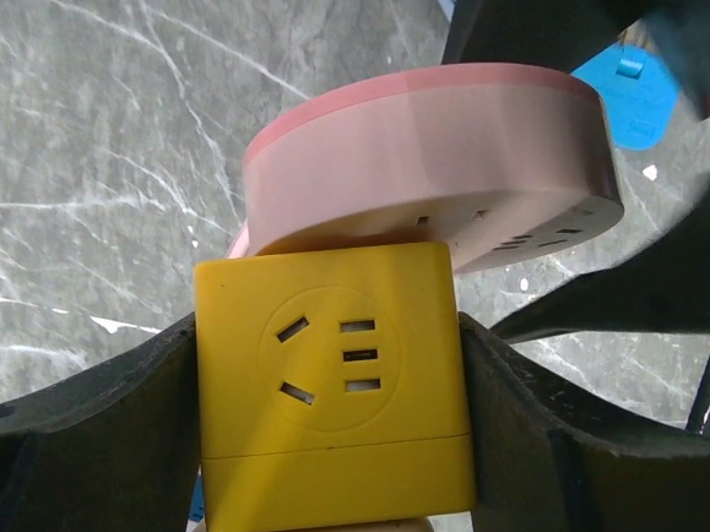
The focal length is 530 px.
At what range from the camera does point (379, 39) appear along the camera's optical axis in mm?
332

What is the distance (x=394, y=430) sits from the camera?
0.368ft

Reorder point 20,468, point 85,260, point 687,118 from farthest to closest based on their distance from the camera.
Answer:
point 85,260 → point 687,118 → point 20,468

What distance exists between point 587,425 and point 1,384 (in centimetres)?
45.4

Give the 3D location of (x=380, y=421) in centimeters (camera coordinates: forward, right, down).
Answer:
(11.2, 0.5, 3.3)

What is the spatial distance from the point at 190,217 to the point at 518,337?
0.271 m

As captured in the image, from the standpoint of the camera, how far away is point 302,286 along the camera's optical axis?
119 mm

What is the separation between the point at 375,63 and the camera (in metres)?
0.336

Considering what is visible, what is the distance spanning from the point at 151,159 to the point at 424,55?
0.639 ft

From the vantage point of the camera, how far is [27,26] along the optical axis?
348 millimetres

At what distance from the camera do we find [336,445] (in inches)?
4.38

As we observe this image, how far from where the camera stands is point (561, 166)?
10.8 centimetres

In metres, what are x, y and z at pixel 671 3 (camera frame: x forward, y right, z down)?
(0.113, 0.069, -0.057)

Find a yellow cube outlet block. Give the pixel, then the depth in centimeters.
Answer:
(330, 365), 11.5 centimeters

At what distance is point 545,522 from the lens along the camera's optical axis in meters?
0.074

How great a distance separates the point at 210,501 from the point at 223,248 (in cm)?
27.3

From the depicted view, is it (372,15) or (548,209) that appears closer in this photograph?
(548,209)

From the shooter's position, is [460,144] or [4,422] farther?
[460,144]

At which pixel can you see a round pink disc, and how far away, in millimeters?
(428, 145), 104 millimeters
